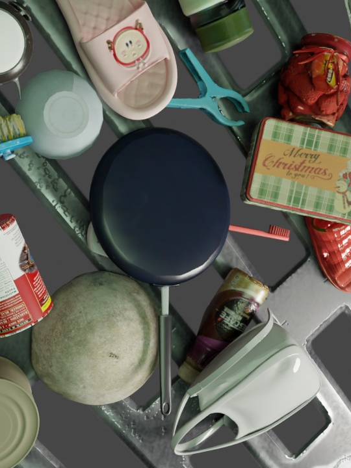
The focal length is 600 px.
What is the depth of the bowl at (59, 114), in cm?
69.8
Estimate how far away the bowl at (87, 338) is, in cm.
74.8
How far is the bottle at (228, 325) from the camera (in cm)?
80.8
